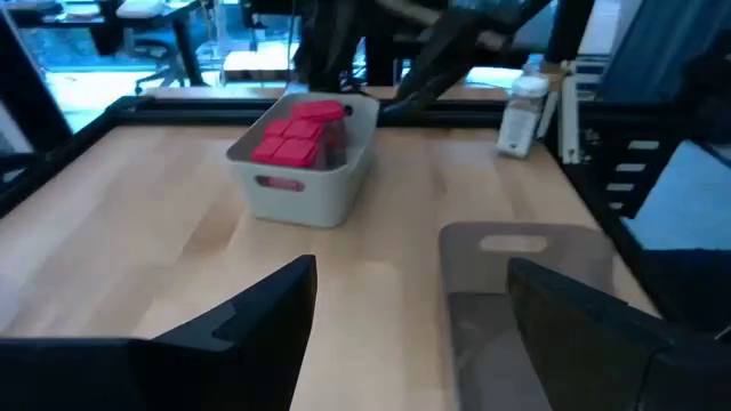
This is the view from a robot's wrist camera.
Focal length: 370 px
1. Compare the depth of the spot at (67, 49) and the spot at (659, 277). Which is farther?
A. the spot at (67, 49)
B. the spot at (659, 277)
A
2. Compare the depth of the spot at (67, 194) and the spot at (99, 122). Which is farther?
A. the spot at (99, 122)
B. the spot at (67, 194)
A
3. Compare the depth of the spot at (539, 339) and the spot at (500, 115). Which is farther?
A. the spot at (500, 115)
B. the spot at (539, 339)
A
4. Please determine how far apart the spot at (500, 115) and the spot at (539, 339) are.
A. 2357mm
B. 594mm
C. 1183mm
B
